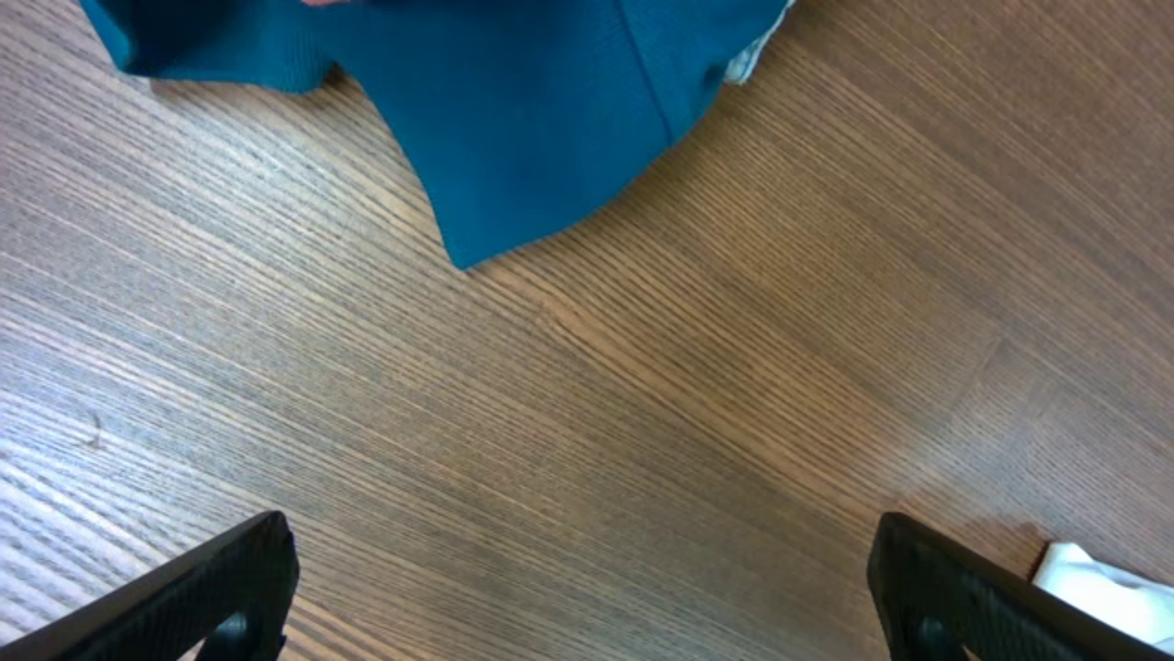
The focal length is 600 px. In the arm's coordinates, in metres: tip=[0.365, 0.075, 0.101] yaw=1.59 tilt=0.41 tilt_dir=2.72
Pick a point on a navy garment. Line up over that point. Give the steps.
Navy garment: at (536, 94)
Where the gripper would land: (525, 400)
Error right in the picture: about -0.002 m
Error up in the picture: about 0.086 m
Picture right, in the arm's axes = (cos(yaw), sin(yaw)) = (cos(1.59), sin(1.59)) = (-0.019, 1.000)
Picture up, in the arm's axes = (-sin(yaw), cos(yaw)) = (-1.000, -0.019)
Move = error right * picture right + error up * picture up = -0.002 * (-0.019, 1.000) + 0.086 * (-1.000, -0.019) = (-0.086, -0.004) m
Goal = tip + move = (0.365, 0.075) + (-0.086, -0.004) = (0.279, 0.071) m
Distance to move = sqrt((-0.086)^2 + (-0.004)^2) = 0.086 m
Lined up already (within 0.02 m)? 0.086 >= 0.02, so no
